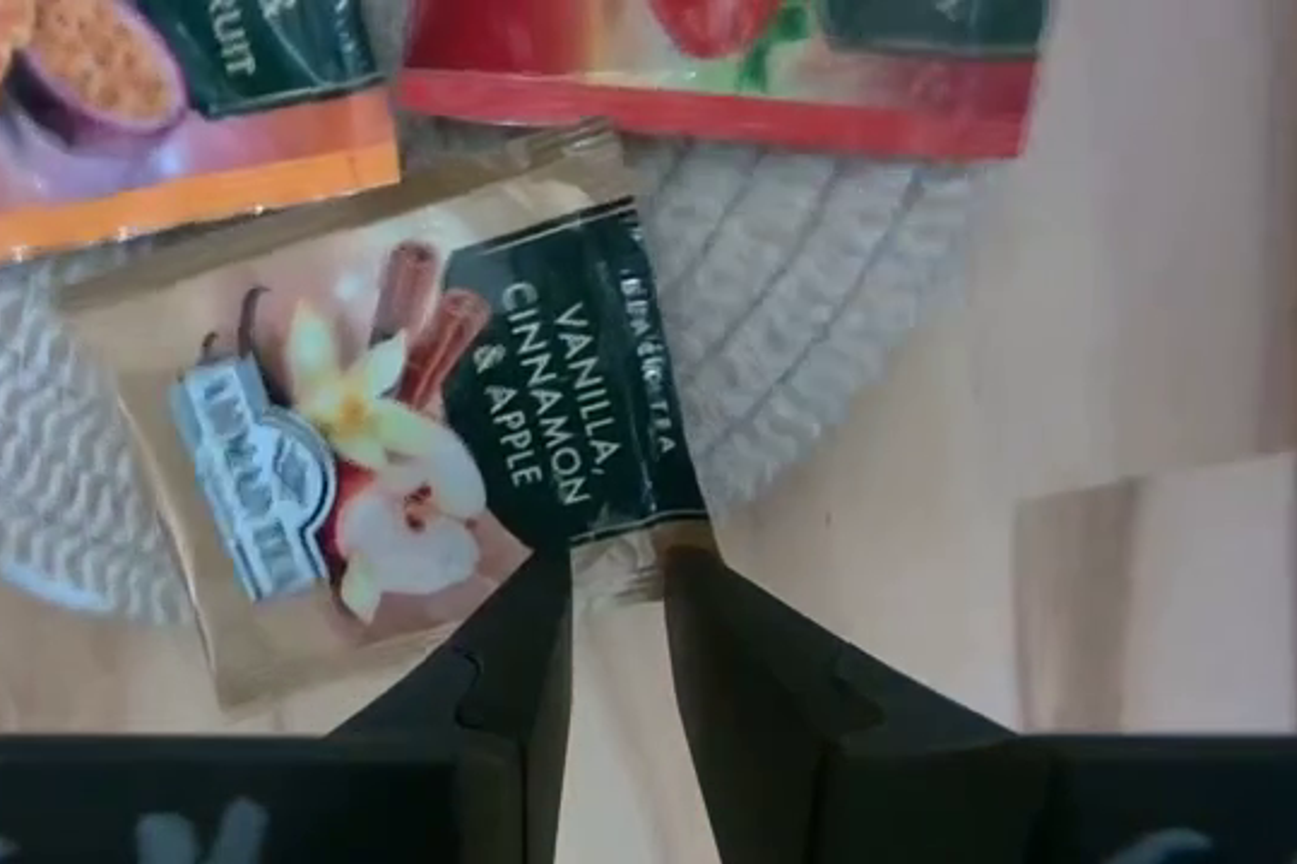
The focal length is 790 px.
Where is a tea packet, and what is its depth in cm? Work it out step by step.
Position in the image: (383, 357)
Opposite edges: (154, 499), (665, 344)
Apparent size = sqrt((665 - 154)**2 + (499 - 344)**2) = 534 px
True size ~ 7.5 cm
Depth = focal length * true size / apparent size = 790 * 7.5 / 534 = 11.1 cm
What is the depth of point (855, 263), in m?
0.10
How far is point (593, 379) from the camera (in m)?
0.10
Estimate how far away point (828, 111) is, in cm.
9.5
